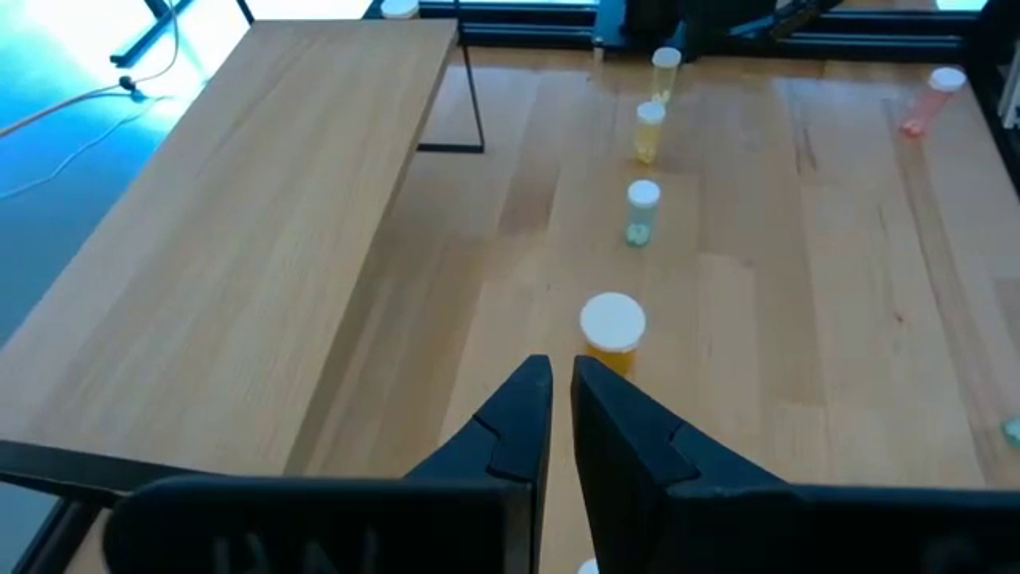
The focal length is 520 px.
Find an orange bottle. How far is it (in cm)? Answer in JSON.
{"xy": [614, 326], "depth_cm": 36.2}
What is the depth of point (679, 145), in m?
0.546
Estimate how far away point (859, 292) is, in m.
0.430
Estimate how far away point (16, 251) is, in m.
1.604
